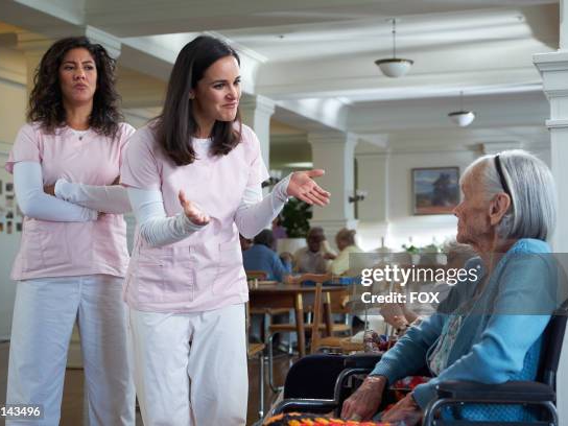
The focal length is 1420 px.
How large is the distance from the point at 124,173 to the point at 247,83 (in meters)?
13.7

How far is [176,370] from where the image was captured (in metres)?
3.48

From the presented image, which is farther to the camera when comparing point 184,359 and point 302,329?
point 302,329

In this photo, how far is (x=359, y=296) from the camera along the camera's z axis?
4.47 meters

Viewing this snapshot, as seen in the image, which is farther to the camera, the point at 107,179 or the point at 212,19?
the point at 212,19

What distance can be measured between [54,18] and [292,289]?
2.74 m

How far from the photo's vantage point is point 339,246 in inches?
658

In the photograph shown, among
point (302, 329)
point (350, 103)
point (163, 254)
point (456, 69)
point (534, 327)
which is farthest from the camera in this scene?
point (350, 103)

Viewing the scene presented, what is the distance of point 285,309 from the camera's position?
12.5 metres

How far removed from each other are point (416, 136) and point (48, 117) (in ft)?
77.4

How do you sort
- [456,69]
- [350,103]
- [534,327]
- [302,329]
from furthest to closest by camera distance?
[350,103]
[456,69]
[302,329]
[534,327]

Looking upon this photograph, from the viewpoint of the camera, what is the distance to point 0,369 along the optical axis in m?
11.9

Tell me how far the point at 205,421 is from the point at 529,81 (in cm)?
1330

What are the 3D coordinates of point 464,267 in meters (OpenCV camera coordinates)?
(0.46, 0.14, 3.60)

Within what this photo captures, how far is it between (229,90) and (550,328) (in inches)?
40.9

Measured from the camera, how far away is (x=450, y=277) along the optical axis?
12.1 ft

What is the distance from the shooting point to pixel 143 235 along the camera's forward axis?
3433 mm

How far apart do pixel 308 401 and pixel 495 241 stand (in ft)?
1.93

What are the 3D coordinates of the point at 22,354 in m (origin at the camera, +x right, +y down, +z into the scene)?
(-0.78, 0.42, 4.24)

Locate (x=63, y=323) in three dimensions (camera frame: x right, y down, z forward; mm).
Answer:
(-658, 328, 4244)

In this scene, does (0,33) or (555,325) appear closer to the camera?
(555,325)

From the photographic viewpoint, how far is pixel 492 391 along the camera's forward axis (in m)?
2.85

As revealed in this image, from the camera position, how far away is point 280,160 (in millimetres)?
34683
